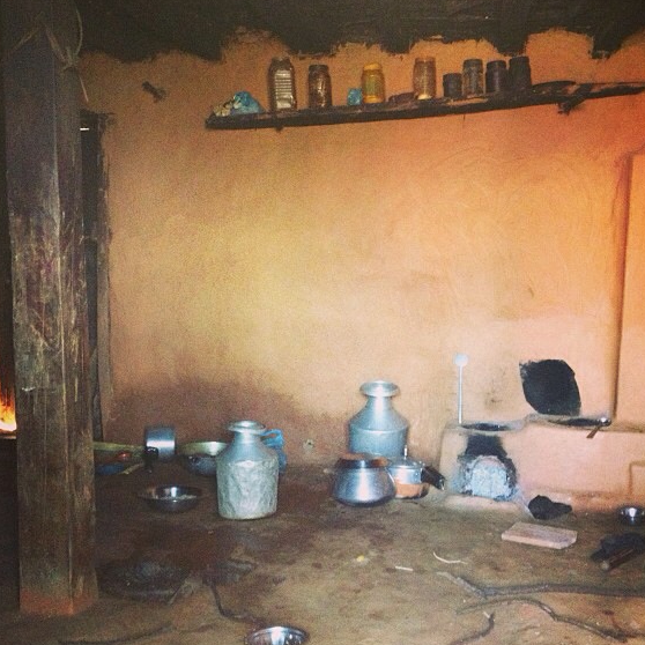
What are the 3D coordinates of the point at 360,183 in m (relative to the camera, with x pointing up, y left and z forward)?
(1.17, -0.31, 5.93)

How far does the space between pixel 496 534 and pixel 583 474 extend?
3.05 feet

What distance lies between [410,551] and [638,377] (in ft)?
7.41

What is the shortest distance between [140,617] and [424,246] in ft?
11.9

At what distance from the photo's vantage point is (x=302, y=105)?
599cm

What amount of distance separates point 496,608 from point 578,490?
1.85 metres

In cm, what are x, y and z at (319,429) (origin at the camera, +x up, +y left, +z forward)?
(-93, 2, 615)

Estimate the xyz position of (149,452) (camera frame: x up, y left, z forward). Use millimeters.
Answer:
(-1076, 1429, 5856)

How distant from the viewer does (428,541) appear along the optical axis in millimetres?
4484

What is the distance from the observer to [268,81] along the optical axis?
237 inches

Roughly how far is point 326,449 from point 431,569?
2197 mm

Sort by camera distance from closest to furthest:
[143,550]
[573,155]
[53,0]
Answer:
[53,0] → [143,550] → [573,155]

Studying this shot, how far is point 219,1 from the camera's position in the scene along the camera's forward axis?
4991mm

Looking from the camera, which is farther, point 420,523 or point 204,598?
point 420,523

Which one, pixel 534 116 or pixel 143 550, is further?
pixel 534 116

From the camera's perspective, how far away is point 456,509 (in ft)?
16.8

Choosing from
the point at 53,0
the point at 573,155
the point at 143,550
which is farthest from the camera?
the point at 573,155

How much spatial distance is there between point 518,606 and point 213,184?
4.24 metres

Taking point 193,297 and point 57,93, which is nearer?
point 57,93

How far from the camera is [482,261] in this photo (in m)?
5.72

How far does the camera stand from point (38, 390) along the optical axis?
10.8 feet

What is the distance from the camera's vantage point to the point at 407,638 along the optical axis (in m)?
3.26

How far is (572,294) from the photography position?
5.54 metres
